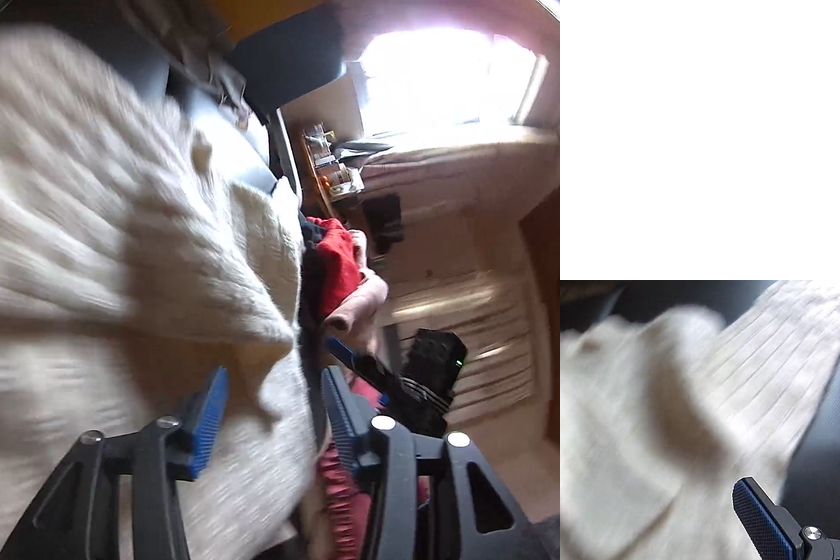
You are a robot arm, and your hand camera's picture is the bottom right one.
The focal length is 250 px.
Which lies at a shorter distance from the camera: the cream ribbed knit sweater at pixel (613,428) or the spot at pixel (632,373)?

cream ribbed knit sweater at pixel (613,428)

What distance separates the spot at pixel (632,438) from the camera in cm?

19.7

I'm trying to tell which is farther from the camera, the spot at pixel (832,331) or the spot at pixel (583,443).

spot at pixel (832,331)

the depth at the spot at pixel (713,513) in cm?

16.4

